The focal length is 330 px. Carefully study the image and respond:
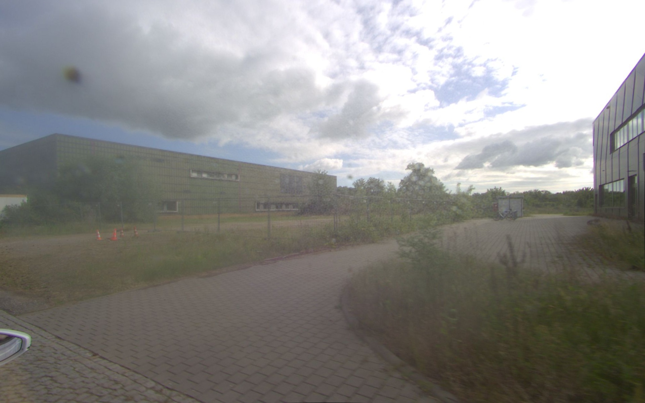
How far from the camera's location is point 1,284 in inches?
266

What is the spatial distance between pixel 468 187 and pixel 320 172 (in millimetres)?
31160

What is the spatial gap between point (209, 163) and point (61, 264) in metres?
51.1

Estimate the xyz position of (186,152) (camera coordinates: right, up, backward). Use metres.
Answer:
(-22.28, 8.62, -53.90)

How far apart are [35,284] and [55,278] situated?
0.52 m

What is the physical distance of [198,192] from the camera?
55.9 meters

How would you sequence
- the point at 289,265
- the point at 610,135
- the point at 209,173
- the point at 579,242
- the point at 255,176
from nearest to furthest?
1. the point at 289,265
2. the point at 579,242
3. the point at 610,135
4. the point at 209,173
5. the point at 255,176

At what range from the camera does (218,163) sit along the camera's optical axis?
196ft

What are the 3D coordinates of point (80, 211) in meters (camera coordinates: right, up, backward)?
(-21.05, -0.29, -28.65)

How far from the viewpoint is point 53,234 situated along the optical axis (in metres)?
20.3

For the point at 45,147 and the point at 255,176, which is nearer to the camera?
the point at 45,147

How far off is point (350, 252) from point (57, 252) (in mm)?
10360

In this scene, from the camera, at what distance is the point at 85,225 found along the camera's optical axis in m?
22.4

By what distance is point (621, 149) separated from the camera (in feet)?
84.5

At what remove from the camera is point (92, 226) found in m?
24.5

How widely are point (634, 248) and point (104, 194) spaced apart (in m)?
34.3

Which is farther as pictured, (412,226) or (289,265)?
(412,226)

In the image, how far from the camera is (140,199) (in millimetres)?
30343

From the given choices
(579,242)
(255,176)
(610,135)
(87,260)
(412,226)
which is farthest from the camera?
(255,176)

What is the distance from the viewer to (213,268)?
801cm

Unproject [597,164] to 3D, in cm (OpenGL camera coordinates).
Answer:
(2907, 439, -3498)

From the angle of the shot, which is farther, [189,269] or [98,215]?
[98,215]

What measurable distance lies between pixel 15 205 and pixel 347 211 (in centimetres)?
4343
